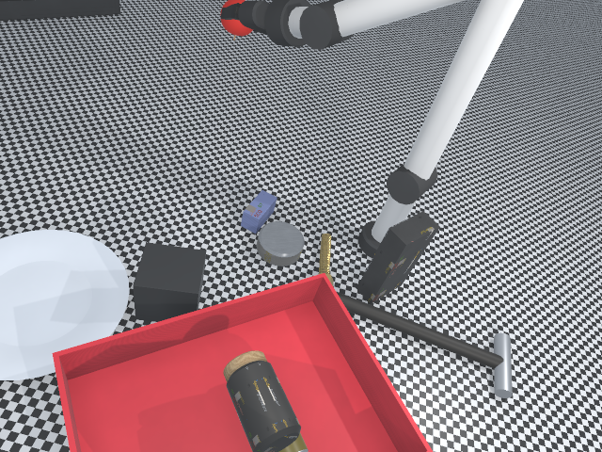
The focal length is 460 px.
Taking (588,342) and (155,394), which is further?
(588,342)

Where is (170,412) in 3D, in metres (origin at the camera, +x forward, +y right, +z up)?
(0.622, -0.177, -0.253)

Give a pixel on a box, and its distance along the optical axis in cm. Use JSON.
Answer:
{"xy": [258, 211], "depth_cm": 85.4}

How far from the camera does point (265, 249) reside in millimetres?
812

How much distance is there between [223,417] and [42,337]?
280 millimetres

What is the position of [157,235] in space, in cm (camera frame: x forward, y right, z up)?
(81.9, -25.6, -1.8)

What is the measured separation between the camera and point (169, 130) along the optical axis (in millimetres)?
1019

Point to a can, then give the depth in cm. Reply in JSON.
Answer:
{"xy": [279, 243], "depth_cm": 82.4}

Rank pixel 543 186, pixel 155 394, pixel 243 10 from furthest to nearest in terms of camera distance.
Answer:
pixel 543 186 > pixel 243 10 > pixel 155 394

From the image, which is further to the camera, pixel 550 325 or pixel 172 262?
pixel 550 325

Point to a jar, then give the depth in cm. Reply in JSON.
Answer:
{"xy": [261, 403], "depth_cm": 54.3}

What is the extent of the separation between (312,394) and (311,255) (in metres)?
0.267

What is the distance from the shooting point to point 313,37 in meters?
0.689

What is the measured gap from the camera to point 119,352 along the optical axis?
2.065 feet

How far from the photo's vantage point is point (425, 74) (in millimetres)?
1484

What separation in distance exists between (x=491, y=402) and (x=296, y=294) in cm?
36.1

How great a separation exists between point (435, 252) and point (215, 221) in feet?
1.481

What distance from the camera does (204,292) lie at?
76.3 centimetres

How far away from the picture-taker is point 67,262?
738mm

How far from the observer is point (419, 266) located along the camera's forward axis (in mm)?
909
